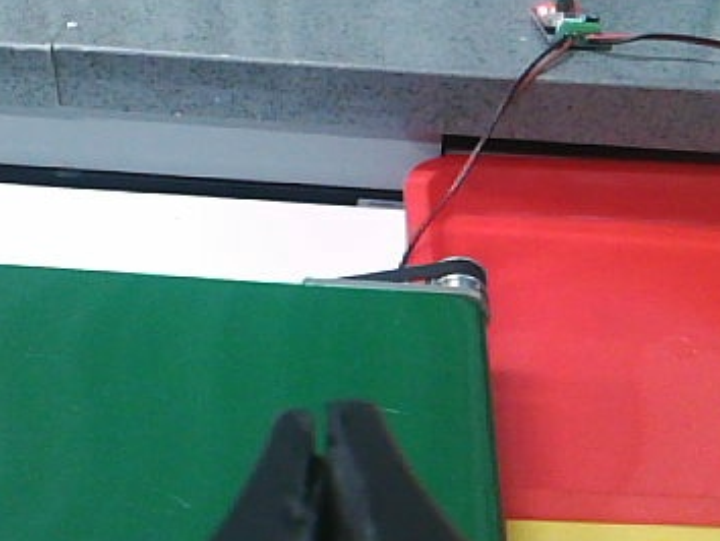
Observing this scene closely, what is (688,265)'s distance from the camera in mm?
567

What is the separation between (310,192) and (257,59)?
0.329ft

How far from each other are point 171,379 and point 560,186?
0.290 m

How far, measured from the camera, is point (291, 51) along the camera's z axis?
21.51 inches

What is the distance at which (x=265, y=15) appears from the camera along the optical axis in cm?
58.1

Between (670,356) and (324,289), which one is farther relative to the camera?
(670,356)

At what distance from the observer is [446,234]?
574mm

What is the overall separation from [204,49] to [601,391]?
274 mm

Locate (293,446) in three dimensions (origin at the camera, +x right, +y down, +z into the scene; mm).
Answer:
(-7, 18, 102)

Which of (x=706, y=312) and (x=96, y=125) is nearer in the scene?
(x=706, y=312)

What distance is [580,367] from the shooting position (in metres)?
0.497

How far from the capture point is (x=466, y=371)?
0.391 m

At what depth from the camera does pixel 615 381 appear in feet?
1.609

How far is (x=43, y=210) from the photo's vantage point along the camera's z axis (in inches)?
22.83

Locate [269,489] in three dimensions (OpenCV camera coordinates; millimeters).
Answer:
(-8, 20, 93)

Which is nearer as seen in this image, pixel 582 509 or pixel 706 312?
pixel 582 509

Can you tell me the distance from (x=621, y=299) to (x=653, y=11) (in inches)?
7.62

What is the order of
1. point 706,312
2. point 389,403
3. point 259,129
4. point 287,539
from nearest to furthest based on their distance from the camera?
1. point 287,539
2. point 389,403
3. point 706,312
4. point 259,129

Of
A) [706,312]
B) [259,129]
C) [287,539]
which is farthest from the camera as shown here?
[259,129]

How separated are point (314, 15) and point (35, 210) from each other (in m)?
0.200

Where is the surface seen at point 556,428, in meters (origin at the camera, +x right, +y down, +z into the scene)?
(0.089, 0.071, 0.464)

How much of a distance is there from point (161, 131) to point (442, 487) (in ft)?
1.038

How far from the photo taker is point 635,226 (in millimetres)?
588
